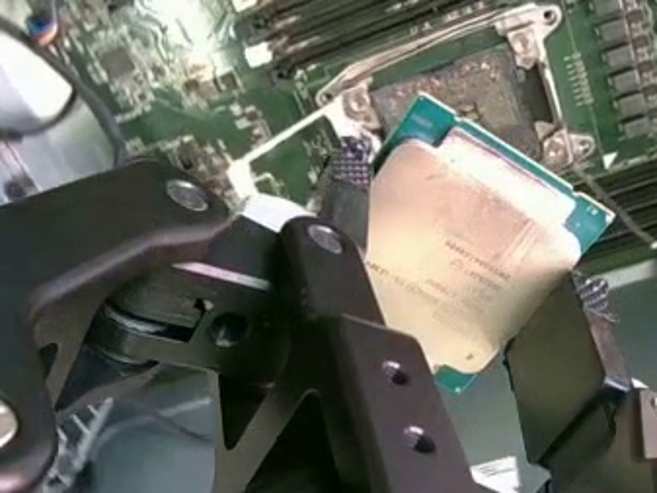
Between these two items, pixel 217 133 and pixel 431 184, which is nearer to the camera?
pixel 431 184

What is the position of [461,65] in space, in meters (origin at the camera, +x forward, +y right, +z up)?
(0.310, 0.053, 0.072)

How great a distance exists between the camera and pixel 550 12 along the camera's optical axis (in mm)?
299

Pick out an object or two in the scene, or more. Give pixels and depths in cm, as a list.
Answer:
- cpu (470, 264): 14.7 cm
- socket (494, 92): 31.4 cm

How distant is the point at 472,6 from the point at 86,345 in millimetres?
241

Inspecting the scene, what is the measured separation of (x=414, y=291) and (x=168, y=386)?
29.9 centimetres

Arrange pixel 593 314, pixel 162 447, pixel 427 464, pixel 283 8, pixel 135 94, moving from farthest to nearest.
pixel 162 447 → pixel 135 94 → pixel 283 8 → pixel 593 314 → pixel 427 464

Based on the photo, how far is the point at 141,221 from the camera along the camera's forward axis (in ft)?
0.316

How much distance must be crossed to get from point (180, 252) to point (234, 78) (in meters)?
0.239

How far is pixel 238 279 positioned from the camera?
10.4cm

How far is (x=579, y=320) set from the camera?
0.137 metres

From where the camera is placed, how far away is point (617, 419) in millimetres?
117

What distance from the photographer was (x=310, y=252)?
0.106 m

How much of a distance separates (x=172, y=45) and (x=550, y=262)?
0.731ft

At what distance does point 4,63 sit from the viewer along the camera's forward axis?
0.351m

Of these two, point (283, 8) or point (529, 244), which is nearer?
point (529, 244)

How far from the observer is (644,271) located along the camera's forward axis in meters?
0.342

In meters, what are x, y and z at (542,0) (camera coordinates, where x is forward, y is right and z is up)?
(0.298, 0.082, 0.094)
